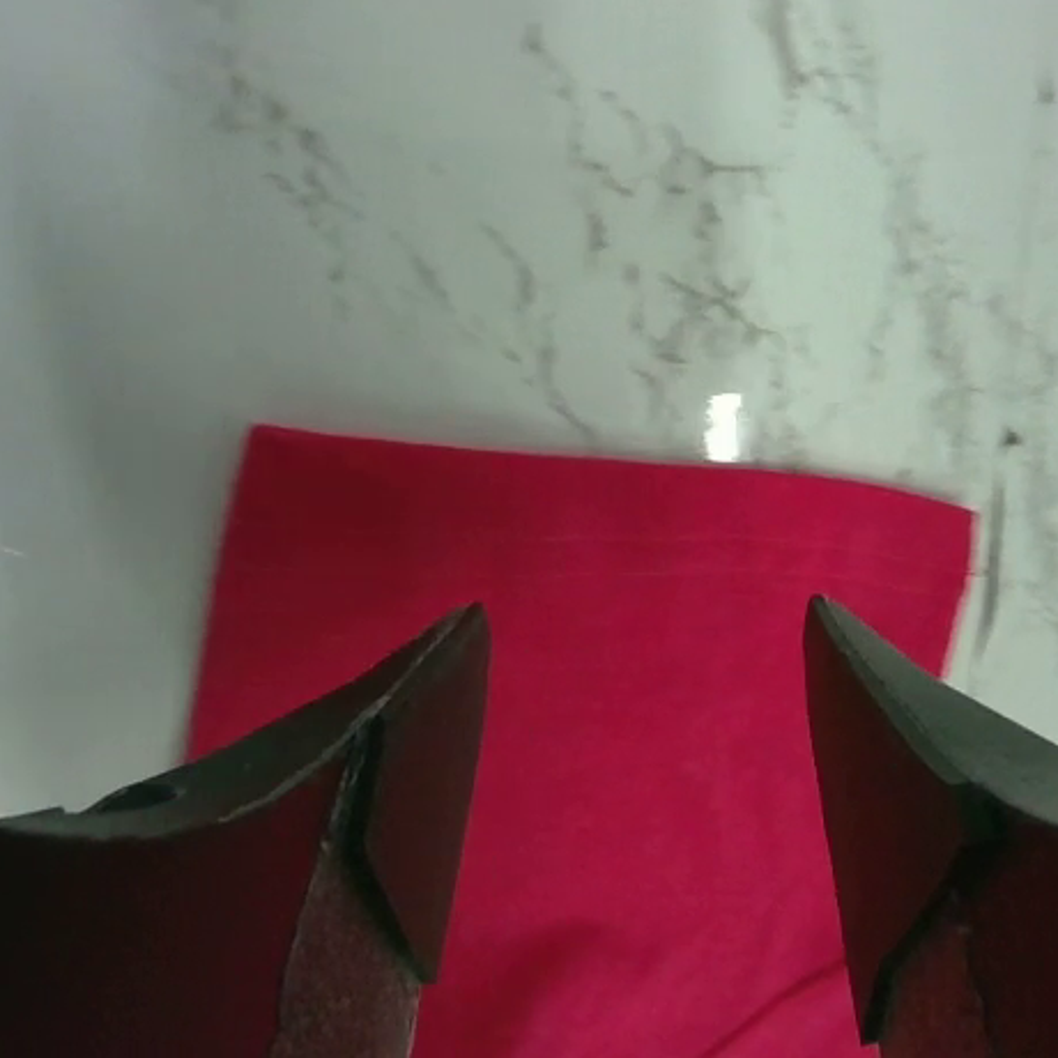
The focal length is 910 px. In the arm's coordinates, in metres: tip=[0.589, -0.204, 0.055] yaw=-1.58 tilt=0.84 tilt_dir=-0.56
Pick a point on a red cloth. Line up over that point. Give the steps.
Red cloth: at (647, 914)
Spot straight below the gripper: (570, 582)
Error right in the image ≈ 0.019 m
Error up in the image ≈ -0.081 m
Image right, in the arm's axes = (cos(yaw), sin(yaw)) = (cos(-1.58), sin(-1.58)) = (-0.009, -1.000)
Image up, in the arm's axes = (-sin(yaw), cos(yaw)) = (1.000, -0.009)
Move = error right × image right + error up × image up = 0.019 × (-0.009, -1.000) + (-0.081) × (1.000, -0.009) = (-0.081, -0.018) m
Goal = tip + move = (0.589, -0.204) + (-0.081, -0.018) = (0.508, -0.222) m
Length of the move = √((-0.081)² + (-0.018)²) = 0.083 m
Lined up already (within 0.02 m)? 0.083 ≥ 0.02, so no
